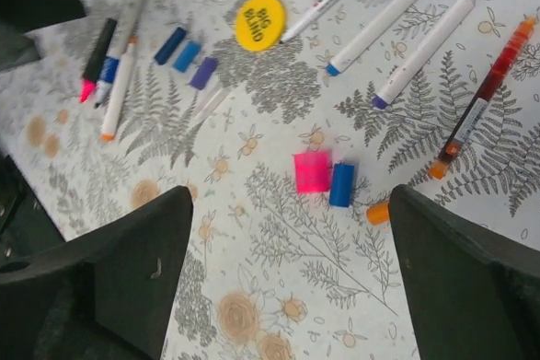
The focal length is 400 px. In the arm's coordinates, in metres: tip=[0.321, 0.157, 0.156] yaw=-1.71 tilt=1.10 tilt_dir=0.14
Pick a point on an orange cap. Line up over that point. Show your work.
Orange cap: at (378, 216)
Where the gripper would land: (393, 198)
Offset right in the picture ≈ -0.008 m
Offset up in the picture ≈ -0.012 m
Picture right, in the arm's axes = (cos(yaw), sin(yaw)) = (cos(-1.71), sin(-1.71)) = (-0.139, -0.990)
Picture up, in the arm's axes = (-sin(yaw), cos(yaw)) = (0.990, -0.139)
Move = offset right * picture right + offset up * picture up = -0.008 * (-0.139, -0.990) + (-0.012) * (0.990, -0.139) = (-0.011, 0.010) m
Target = tip + move = (0.321, 0.157) + (-0.011, 0.010) = (0.310, 0.167) m
Distance to move = sqrt((-0.011)^2 + 0.010^2) = 0.015 m
Lined up before the move (within 0.02 m)? 0.015 < 0.02, so yes
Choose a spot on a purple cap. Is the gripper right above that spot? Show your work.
Purple cap: at (200, 79)
Where the gripper would land: (393, 198)
Offset right in the picture ≈ -0.169 m
Offset up in the picture ≈ 0.110 m
Picture right, in the arm's axes = (cos(yaw), sin(yaw)) = (cos(-1.71), sin(-1.71)) = (-0.139, -0.990)
Picture up, in the arm's axes = (-sin(yaw), cos(yaw)) = (0.990, -0.139)
Move = offset right * picture right + offset up * picture up = -0.169 * (-0.139, -0.990) + 0.110 * (0.990, -0.139) = (0.132, 0.152) m
Target = tip + move = (0.321, 0.157) + (0.132, 0.152) = (0.453, 0.309) m
Distance to move = sqrt(0.132^2 + 0.152^2) = 0.201 m
Lined up (within 0.02 m)? 0.201 >= 0.02, so no
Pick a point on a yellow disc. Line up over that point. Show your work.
Yellow disc: at (259, 24)
Where the gripper would land: (393, 198)
Offset right in the picture ≈ -0.106 m
Offset up in the picture ≈ 0.149 m
Picture right, in the arm's axes = (cos(yaw), sin(yaw)) = (cos(-1.71), sin(-1.71)) = (-0.139, -0.990)
Picture up, in the arm's axes = (-sin(yaw), cos(yaw)) = (0.990, -0.139)
Move = offset right * picture right + offset up * picture up = -0.106 * (-0.139, -0.990) + 0.149 * (0.990, -0.139) = (0.162, 0.084) m
Target = tip + move = (0.321, 0.157) + (0.162, 0.084) = (0.483, 0.241) m
Distance to move = sqrt(0.162^2 + 0.084^2) = 0.182 m
Lined up before the move (within 0.02 m)? 0.182 >= 0.02, so no
